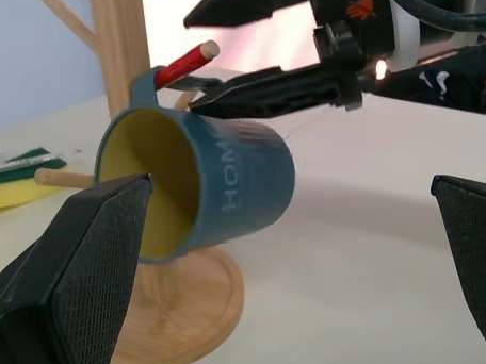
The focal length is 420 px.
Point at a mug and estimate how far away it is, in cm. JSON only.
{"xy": [224, 172], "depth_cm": 19.6}
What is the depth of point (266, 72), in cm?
21.8
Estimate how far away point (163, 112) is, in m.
0.211
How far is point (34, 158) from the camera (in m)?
0.461
